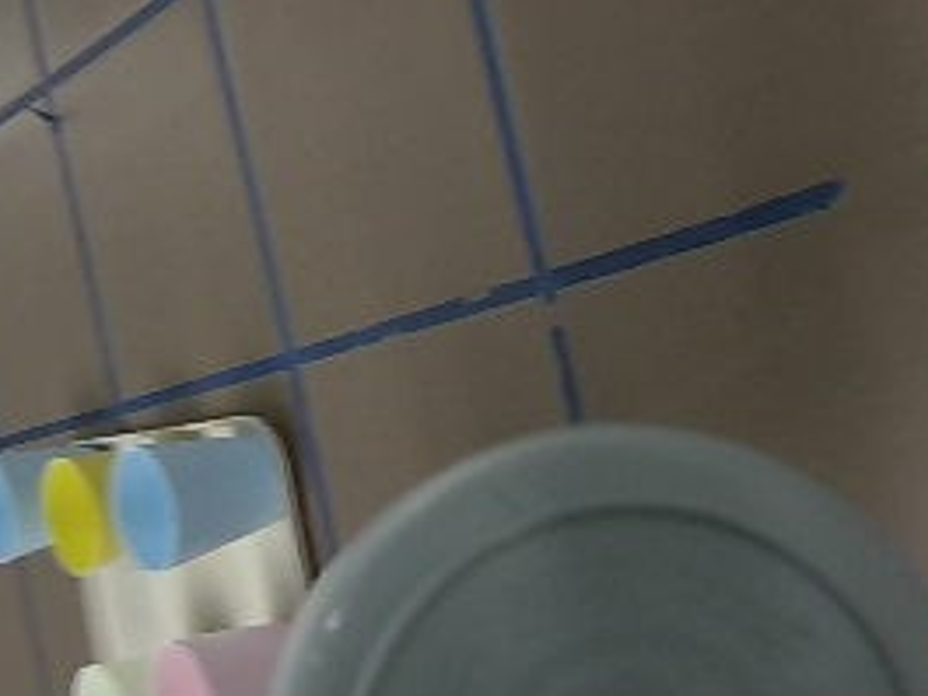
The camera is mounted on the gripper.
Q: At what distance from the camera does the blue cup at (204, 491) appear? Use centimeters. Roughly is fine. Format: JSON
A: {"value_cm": 95}
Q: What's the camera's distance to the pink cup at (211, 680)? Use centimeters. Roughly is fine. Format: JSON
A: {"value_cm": 94}
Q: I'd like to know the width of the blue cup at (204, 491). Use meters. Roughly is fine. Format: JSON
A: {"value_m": 0.07}
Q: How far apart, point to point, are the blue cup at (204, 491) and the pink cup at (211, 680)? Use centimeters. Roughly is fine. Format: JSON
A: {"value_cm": 11}
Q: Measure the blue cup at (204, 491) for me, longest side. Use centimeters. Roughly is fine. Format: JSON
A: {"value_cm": 10}
